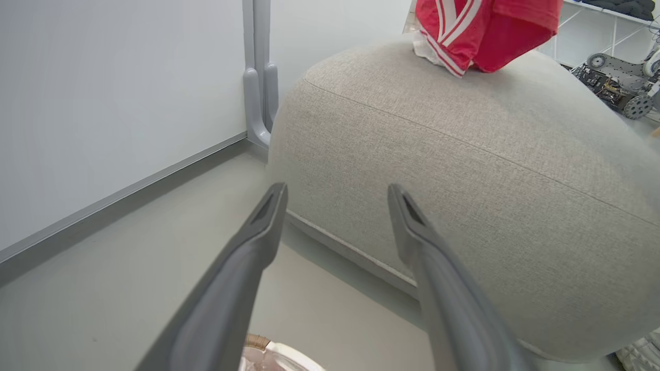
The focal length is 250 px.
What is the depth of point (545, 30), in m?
0.310
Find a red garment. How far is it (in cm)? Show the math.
Position in the image: (482, 32)
Edge pixels: (426, 38), (549, 38)
Span in pixels = 549 - 426 = 123 px
Physical span: about 15.3 cm
Distance = focal length * physical span / span in pixels = 250 * 15.3 / 123 = 31.1 cm
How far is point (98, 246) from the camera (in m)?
0.435
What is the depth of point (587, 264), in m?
0.244
